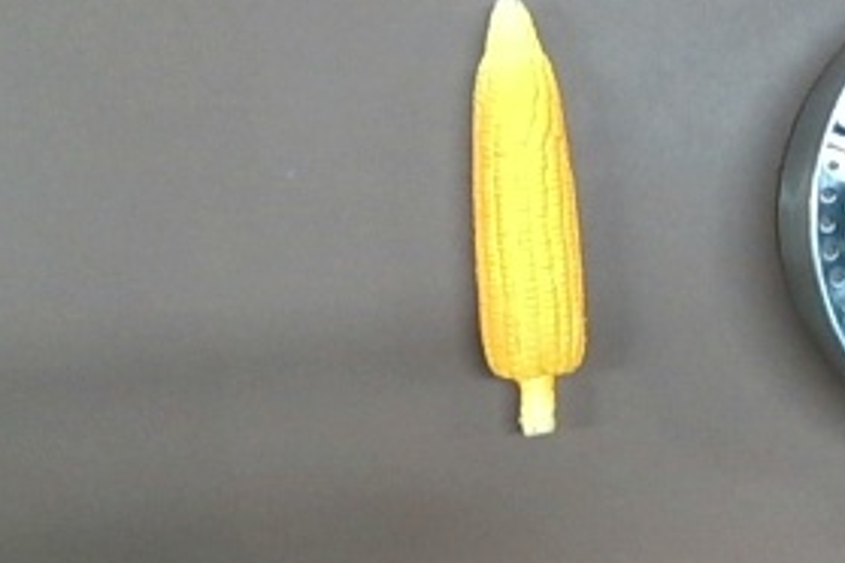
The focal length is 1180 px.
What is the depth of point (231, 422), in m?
0.600
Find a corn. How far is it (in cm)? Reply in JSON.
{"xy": [522, 155], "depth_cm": 54.5}
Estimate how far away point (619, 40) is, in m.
0.572
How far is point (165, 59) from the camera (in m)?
0.572
